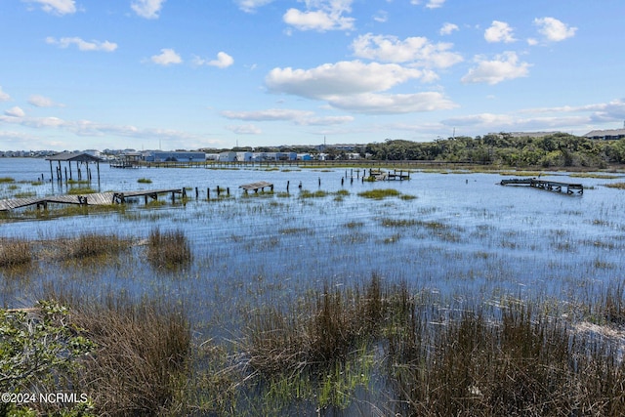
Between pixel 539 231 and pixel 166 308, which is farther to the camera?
pixel 539 231

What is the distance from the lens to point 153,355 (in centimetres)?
601

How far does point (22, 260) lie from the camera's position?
44.0 feet

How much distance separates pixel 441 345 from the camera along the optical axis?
620cm

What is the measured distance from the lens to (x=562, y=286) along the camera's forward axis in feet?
36.1

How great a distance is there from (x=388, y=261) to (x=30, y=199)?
27727 mm

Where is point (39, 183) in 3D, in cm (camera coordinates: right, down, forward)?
(-3680, -342, 5006)

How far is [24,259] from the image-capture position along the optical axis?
531 inches

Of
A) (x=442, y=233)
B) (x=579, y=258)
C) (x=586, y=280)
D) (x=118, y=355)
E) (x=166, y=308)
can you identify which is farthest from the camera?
(x=442, y=233)

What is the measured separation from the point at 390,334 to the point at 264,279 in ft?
16.9

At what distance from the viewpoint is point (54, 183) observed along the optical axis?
52938mm

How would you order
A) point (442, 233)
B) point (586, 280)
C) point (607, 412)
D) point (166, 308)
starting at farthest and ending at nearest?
1. point (442, 233)
2. point (586, 280)
3. point (166, 308)
4. point (607, 412)

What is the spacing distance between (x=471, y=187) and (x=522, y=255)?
3635 centimetres

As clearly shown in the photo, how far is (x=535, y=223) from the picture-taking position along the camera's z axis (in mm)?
22422

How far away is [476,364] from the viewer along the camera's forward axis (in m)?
5.61

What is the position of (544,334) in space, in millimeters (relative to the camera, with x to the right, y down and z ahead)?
(4246, 2306, 6797)

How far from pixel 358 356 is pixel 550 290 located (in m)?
6.96

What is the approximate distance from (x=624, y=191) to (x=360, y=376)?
158 ft

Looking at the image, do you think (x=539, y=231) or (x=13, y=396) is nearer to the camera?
(x=13, y=396)

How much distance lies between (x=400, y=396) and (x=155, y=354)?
12.9ft

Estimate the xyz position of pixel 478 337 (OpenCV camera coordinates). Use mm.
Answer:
(3029, 2359, 6793)

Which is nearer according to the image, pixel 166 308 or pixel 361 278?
pixel 166 308

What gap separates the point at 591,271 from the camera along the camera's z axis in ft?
41.1
